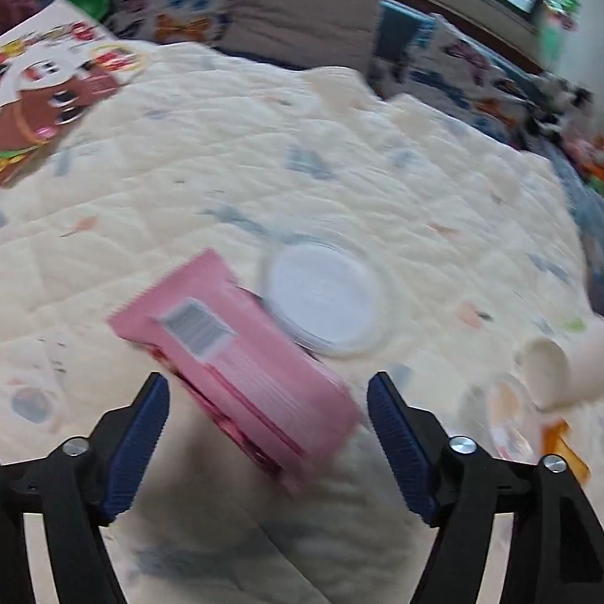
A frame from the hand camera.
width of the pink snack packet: 54 mm
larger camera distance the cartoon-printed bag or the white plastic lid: the cartoon-printed bag
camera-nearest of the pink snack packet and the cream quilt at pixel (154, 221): the pink snack packet
